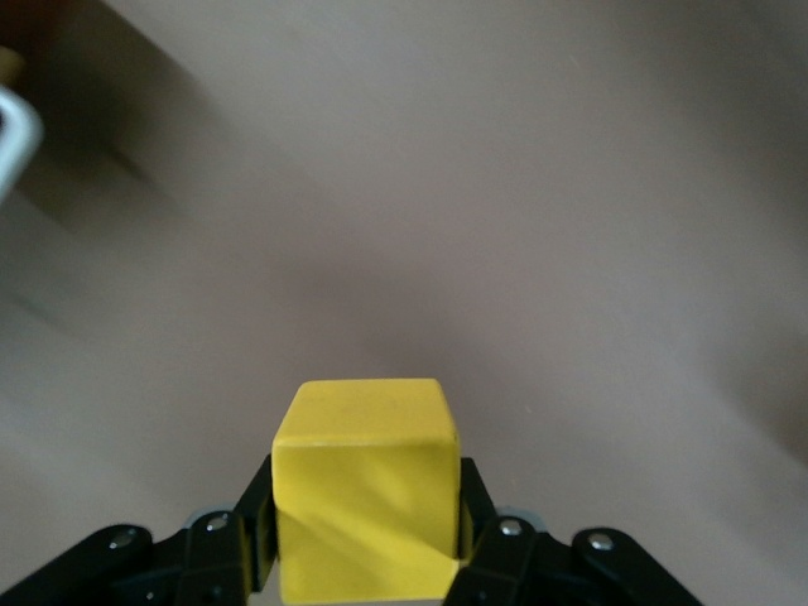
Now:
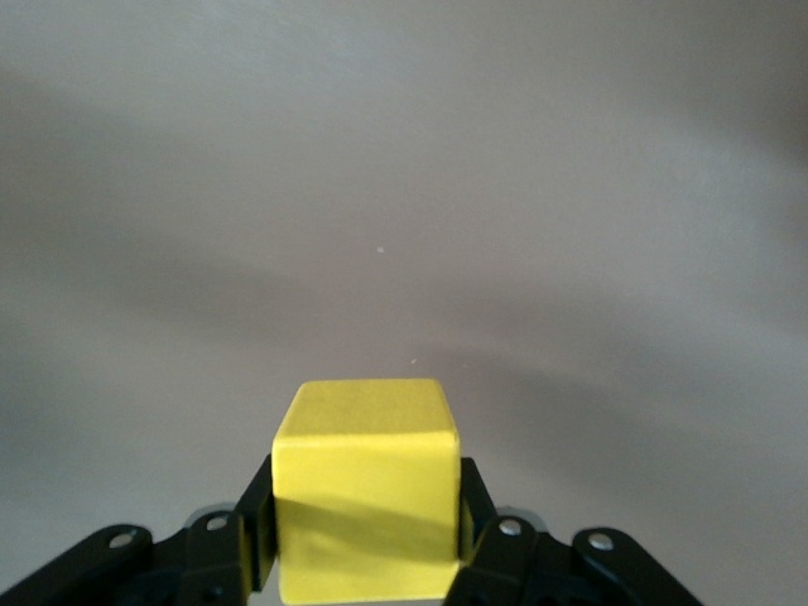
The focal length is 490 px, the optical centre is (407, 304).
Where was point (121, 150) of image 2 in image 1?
[390, 282]
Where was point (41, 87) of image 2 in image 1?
[354, 222]
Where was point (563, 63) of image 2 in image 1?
[687, 340]
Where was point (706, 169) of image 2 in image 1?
[736, 424]
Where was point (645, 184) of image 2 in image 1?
[701, 421]
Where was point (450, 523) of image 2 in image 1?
moved
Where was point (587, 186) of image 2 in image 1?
[670, 411]
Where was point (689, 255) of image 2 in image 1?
[707, 468]
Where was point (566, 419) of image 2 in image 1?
hidden
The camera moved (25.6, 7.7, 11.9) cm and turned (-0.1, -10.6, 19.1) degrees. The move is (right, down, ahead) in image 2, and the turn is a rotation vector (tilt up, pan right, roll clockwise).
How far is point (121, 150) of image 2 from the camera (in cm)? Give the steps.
In image 1: (390, 282)
Lens distortion: small
Without the rotation = (390, 282) rotated by (0.1, 10.6, -19.1) degrees = (473, 273)
Parallax in x = 473 - 121 = 352 px
Pixels from centre = 473 - 407 = 66 px
Depth = (focal length · move right - pixels from centre · move ahead) / parallax = (490 · 25.6 - 66 · 11.9) / 352 = (12544 - 785.4) / 352 = 11758.6 / 352 = 33.4 cm
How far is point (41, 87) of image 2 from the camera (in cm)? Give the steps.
In image 1: (354, 222)
Lens distortion: small
Without the rotation = (354, 222) rotated by (0.1, 10.6, -19.1) degrees = (419, 229)
Parallax in x = 419 - 41 = 378 px
Pixels from centre = 419 - 407 = 12 px
Depth = (focal length · move right - pixels from centre · move ahead) / parallax = (490 · 25.6 - 12 · 11.9) / 378 = (12544 - 142.8) / 378 = 12401.2 / 378 = 32.8 cm
